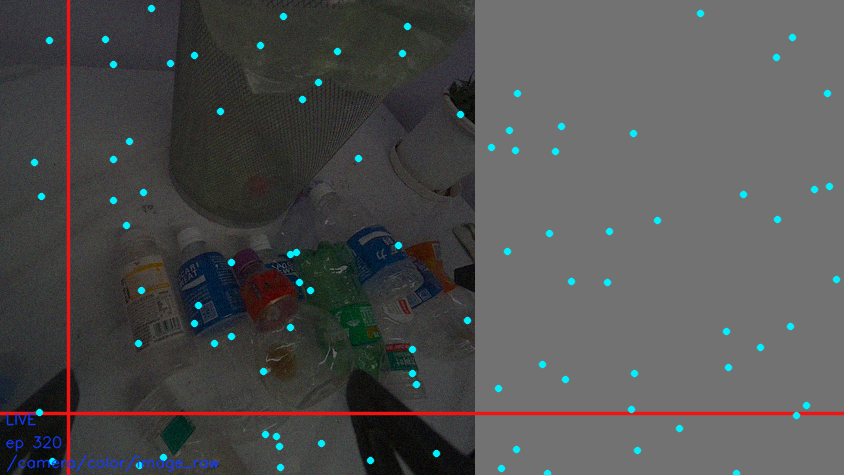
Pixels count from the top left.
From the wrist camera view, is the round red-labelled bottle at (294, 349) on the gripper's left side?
no
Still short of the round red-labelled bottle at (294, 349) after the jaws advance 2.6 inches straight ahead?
yes
